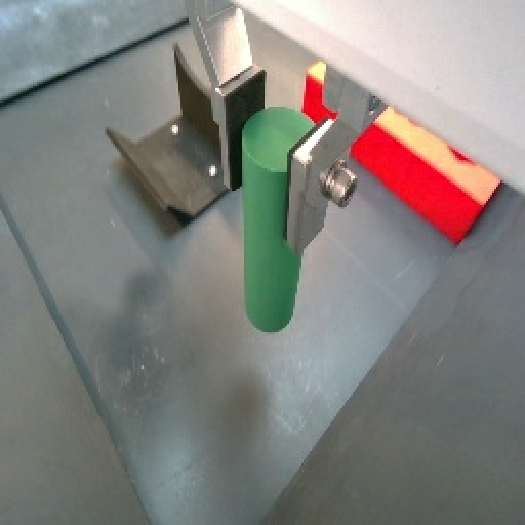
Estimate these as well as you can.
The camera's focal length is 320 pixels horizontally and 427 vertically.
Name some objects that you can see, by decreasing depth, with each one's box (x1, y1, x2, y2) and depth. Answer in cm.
1. black curved metal bracket: [107, 45, 228, 219], 37.5 cm
2. red wooden block: [304, 64, 500, 244], 32.3 cm

